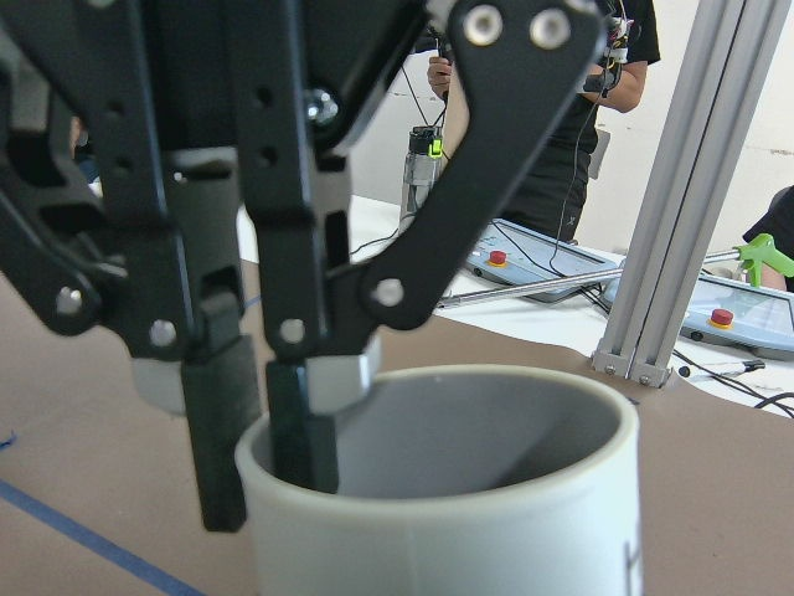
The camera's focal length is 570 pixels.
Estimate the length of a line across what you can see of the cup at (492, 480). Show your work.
Physical size ~ 7.6 cm
Opposite edges: (242, 480), (637, 480)
Apparent size = 637 - 242 = 395 px
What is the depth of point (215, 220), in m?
0.12
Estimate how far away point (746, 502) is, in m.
0.43
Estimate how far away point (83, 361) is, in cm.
51.3
